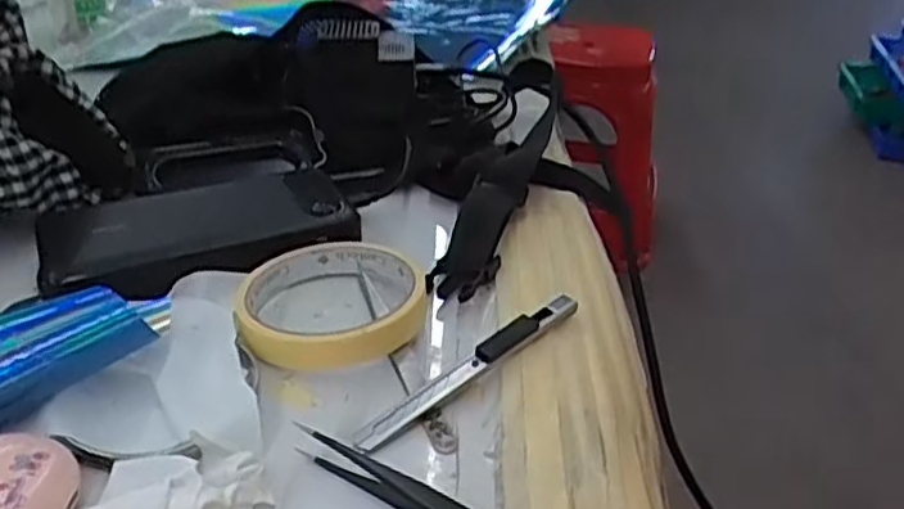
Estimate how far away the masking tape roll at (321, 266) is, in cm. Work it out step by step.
Edge pixels: (234, 318), (427, 293)
Actual size across the view ≈ 9.2 cm
Size in pixels = √((427 - 234)² + (318 - 293)²) = 195 px
Focal length ≈ 820 px
Depth = focal length × actual size / size in pixels = 820 × 9.2 / 195 = 38.7 cm
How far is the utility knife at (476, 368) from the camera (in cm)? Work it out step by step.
Edge pixels: (356, 447), (572, 297)
Actual size across the view ≈ 11.4 cm
Size in pixels = √((572 - 356)² + (447 - 297)²) = 263 px
Depth = focal length × actual size / size in pixels = 820 × 11.4 / 263 = 35.5 cm
